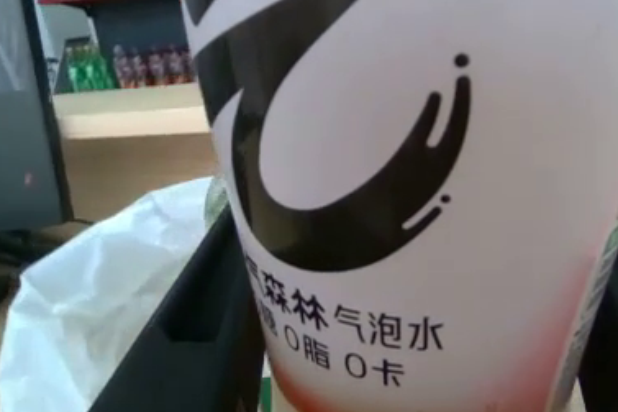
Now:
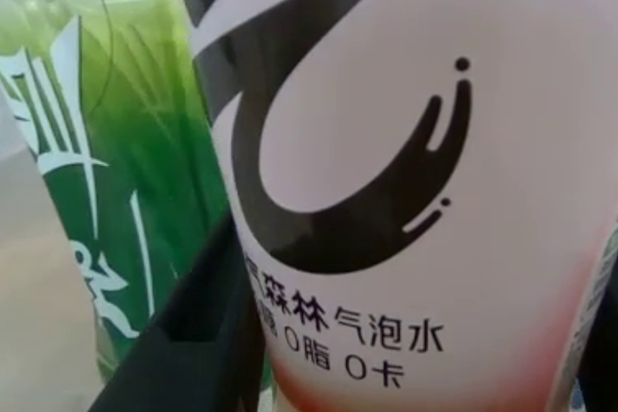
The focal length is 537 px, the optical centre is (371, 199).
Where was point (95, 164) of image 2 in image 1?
hidden
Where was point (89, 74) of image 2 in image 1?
hidden
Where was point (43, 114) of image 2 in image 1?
hidden
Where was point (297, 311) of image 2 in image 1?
on the gripper
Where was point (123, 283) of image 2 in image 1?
out of view
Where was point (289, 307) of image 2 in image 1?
on the gripper
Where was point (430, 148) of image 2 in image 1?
on the gripper
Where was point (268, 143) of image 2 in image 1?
on the gripper
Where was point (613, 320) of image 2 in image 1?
on the gripper
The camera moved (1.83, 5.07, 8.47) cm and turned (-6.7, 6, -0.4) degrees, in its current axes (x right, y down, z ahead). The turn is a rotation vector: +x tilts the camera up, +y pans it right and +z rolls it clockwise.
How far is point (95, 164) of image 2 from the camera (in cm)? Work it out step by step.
In image 1: hidden, so can't triangulate
Depth by eye ≈ 12.3 cm
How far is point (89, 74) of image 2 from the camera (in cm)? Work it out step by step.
In image 1: hidden, so can't triangulate
Depth by eye ≈ 11.3 cm
